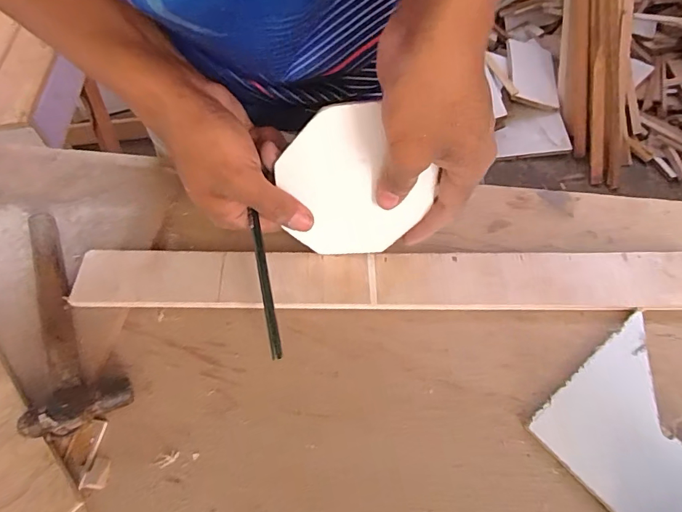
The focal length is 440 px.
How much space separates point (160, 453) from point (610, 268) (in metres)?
0.35

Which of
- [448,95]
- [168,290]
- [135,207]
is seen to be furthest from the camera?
[135,207]

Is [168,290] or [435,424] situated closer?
[435,424]

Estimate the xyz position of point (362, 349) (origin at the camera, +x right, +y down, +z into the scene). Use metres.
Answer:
(0.015, 0.067, 0.324)

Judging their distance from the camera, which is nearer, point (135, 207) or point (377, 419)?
point (377, 419)

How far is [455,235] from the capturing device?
380 millimetres

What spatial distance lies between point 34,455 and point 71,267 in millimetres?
145

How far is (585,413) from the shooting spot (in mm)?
288

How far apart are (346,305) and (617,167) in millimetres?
1432

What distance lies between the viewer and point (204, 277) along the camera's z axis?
1.131 ft

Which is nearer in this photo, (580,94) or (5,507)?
(5,507)

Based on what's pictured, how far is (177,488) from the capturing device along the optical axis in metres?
0.28

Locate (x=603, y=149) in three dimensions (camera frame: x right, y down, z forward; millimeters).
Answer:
(835, -340, 1412)

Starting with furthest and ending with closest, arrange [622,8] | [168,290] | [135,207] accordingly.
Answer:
[622,8]
[135,207]
[168,290]

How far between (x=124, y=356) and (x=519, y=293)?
0.966 feet

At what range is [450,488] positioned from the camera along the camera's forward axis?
275mm

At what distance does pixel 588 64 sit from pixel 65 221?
1.56m

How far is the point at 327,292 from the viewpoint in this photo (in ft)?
1.10

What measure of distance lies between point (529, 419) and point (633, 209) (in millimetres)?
220

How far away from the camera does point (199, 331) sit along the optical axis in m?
0.34

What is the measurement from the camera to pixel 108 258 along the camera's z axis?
355 millimetres

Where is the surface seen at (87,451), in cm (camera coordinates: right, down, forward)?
(-16.7, 12.8, 29.4)

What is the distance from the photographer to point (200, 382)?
1.046 ft
